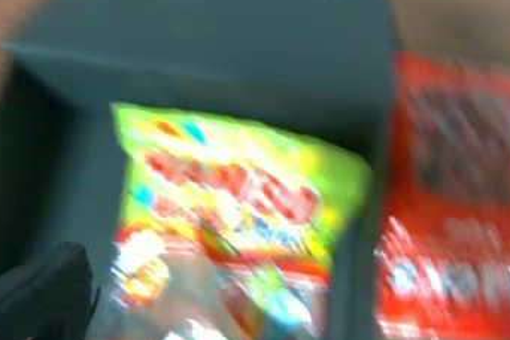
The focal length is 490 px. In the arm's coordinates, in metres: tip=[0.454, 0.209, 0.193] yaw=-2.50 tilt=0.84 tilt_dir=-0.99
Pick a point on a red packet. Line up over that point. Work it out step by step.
Red packet: at (458, 246)
Spot straight below the gripper: (284, 300)
Offset right in the image ≈ 0.098 m
Offset up in the image ≈ 0.029 m
Image right, in the arm's axes = (cos(yaw), sin(yaw)) = (cos(-2.50), sin(-2.50)) = (-0.801, -0.598)
Image up, in the arm's axes = (-sin(yaw), cos(yaw)) = (0.598, -0.801)
Move = offset right * image right + offset up * image up = 0.098 * (-0.801, -0.598) + 0.029 * (0.598, -0.801) = (-0.061, -0.082) m
Target = tip + move = (0.454, 0.209) + (-0.061, -0.082) = (0.393, 0.127) m
Distance to move = sqrt((-0.061)^2 + (-0.082)^2) = 0.102 m
Lined up before the move (within 0.02 m)? 0.102 >= 0.02, so no
